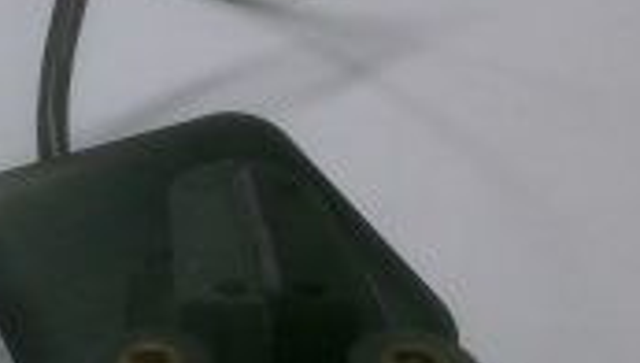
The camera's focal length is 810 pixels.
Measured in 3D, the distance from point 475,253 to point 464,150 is 42 mm.
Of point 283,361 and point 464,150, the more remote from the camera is point 464,150.
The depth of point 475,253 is 215 mm.
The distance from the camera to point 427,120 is 253 mm.
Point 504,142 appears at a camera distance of 254 mm.
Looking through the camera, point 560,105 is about 276 mm away.
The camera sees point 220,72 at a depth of 246 mm.
